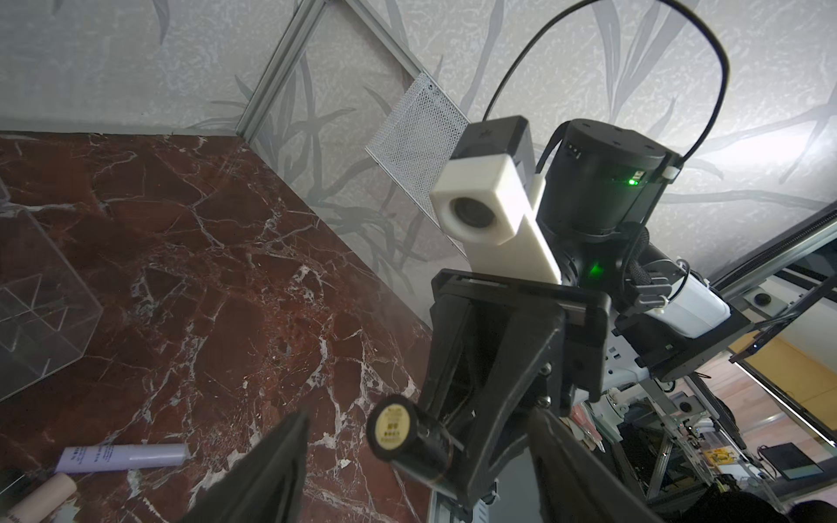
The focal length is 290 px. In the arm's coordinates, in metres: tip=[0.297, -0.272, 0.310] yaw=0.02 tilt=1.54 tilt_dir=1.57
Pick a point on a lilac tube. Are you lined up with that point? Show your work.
Lilac tube: at (100, 458)
Where the gripper would land if lowered straight down: (417, 425)
Offset right in the picture ≈ -0.095 m
Offset up in the picture ≈ 0.075 m (as if seen from straight overhead; perspective puts the point's pixel below the landing spot)
Picture right, in the arm's axes = (cos(yaw), sin(yaw)) = (cos(0.02), sin(0.02)) = (1.000, 0.020)
Picture up, in the arm's axes = (-sin(yaw), cos(yaw)) = (-0.020, 1.000)
Move = offset right × picture right + offset up × picture up = -0.095 × (1.000, 0.020) + 0.075 × (-0.020, 1.000) = (-0.097, 0.073) m
Goal = tip + move = (0.297, -0.272) + (-0.097, 0.073) = (0.200, -0.199) m
Length of the move = √((-0.097)² + 0.073²) = 0.121 m
Lined up (within 0.02 m)? 0.121 ≥ 0.02, so no
